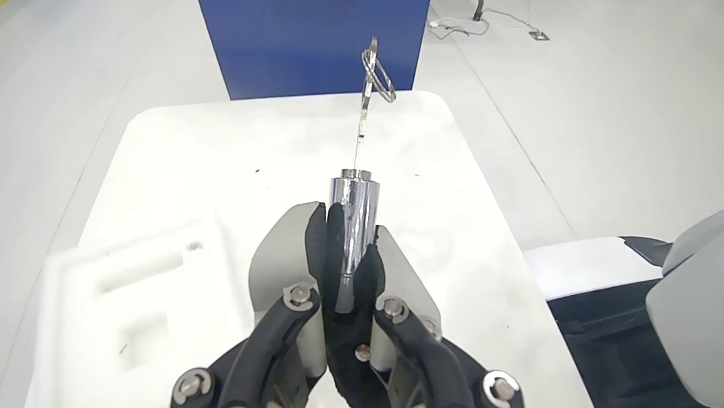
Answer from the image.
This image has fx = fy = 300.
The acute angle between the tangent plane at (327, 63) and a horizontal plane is 86°.
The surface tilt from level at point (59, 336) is 10°.
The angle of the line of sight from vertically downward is 39°.
